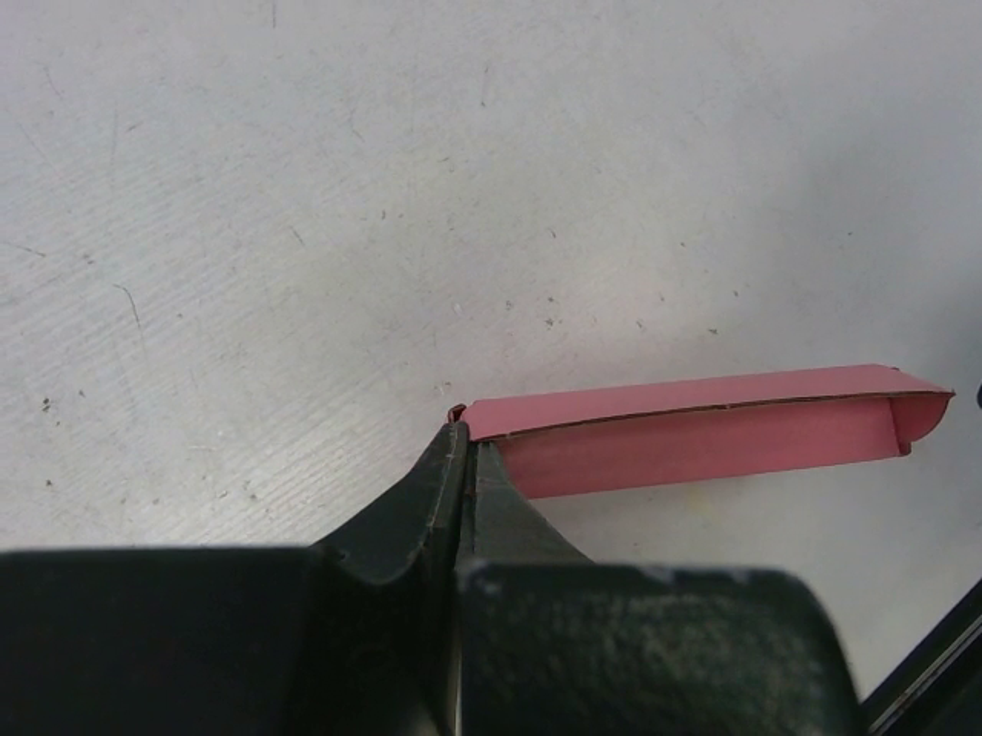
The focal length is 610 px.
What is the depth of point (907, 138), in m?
0.289
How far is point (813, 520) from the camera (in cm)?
24.1
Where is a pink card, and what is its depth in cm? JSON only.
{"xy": [568, 443], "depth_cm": 15.2}
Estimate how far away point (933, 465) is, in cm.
25.3
